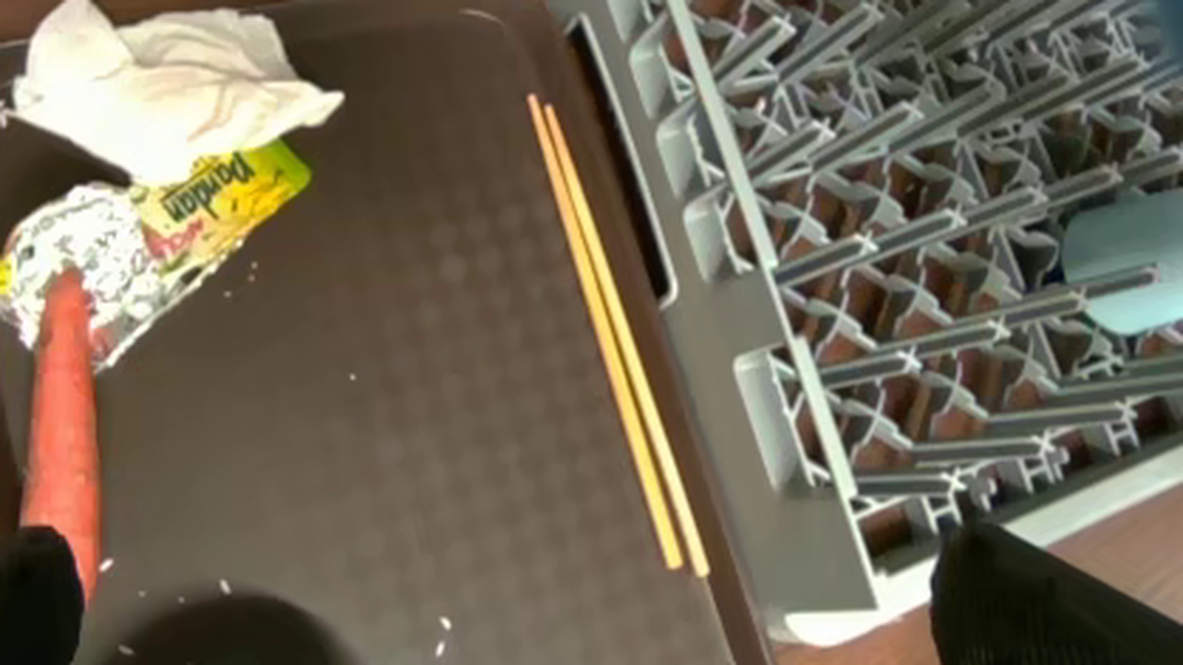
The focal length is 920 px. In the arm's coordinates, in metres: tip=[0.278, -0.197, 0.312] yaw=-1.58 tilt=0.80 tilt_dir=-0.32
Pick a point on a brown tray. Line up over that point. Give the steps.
Brown tray: at (369, 457)
Where the gripper would land: (276, 537)
Offset right in the image: about 0.037 m
Offset up in the image: about 0.034 m
Image right, in the arm's axes = (cos(yaw), sin(yaw)) = (cos(-1.58), sin(-1.58)) = (-0.009, -1.000)
Image up, in the arm's axes = (-sin(yaw), cos(yaw)) = (1.000, -0.009)
Move = offset right * image right + offset up * image up = 0.037 * (-0.009, -1.000) + 0.034 * (1.000, -0.009) = (0.034, -0.037) m
Target = tip + move = (0.278, -0.197) + (0.034, -0.037) = (0.312, -0.234) m
Length of the move = sqrt(0.034^2 + (-0.037)^2) = 0.050 m
Lined up already (within 0.02 m)? 0.050 >= 0.02, so no
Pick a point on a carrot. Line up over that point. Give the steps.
Carrot: at (60, 457)
Where the gripper would land: (276, 537)
Offset right in the image: about -0.083 m
Offset up in the image: about 0.029 m
Image right, in the arm's axes = (cos(yaw), sin(yaw)) = (cos(-1.58), sin(-1.58)) = (-0.009, -1.000)
Image up, in the arm's axes = (-sin(yaw), cos(yaw)) = (1.000, -0.009)
Move = offset right * image right + offset up * image up = -0.083 * (-0.009, -1.000) + 0.029 * (1.000, -0.009) = (0.030, 0.083) m
Target = tip + move = (0.278, -0.197) + (0.030, 0.083) = (0.308, -0.114) m
Length of the move = sqrt(0.030^2 + 0.083^2) = 0.088 m
Lined up already (within 0.02 m)? 0.088 >= 0.02, so no
